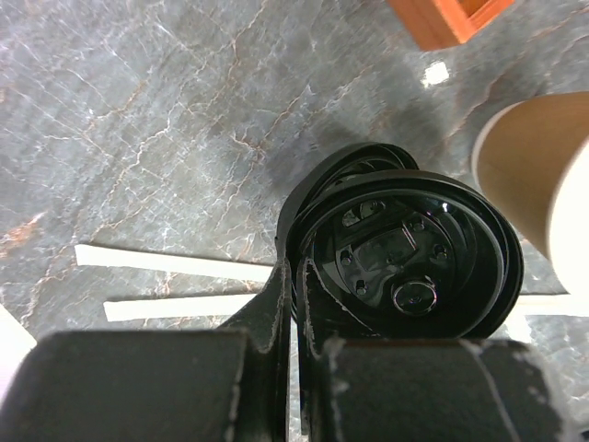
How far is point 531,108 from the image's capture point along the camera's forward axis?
0.170 meters

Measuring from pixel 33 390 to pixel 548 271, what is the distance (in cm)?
27.9

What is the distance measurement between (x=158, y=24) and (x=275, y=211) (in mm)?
116

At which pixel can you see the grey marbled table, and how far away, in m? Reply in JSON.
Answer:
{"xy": [138, 110], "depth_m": 0.196}

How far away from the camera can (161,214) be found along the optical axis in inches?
8.61

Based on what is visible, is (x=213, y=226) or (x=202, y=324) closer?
(x=213, y=226)

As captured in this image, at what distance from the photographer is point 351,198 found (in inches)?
5.05

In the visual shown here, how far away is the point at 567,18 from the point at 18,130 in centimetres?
29.9

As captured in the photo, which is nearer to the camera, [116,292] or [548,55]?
[548,55]

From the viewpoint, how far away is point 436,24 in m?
0.148

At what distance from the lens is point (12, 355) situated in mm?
258

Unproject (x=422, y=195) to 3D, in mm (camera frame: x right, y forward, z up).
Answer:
(42, 124, 9)

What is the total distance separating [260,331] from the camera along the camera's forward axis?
7.7 cm

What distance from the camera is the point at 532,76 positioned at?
0.629 ft

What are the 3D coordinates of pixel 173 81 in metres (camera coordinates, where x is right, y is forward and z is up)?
(-0.068, 0.191, 0.075)

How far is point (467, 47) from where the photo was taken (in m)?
0.186

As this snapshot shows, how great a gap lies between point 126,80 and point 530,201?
0.659 feet

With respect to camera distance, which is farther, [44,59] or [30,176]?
[30,176]

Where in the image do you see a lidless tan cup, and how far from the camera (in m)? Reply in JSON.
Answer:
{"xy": [543, 167], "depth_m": 0.132}
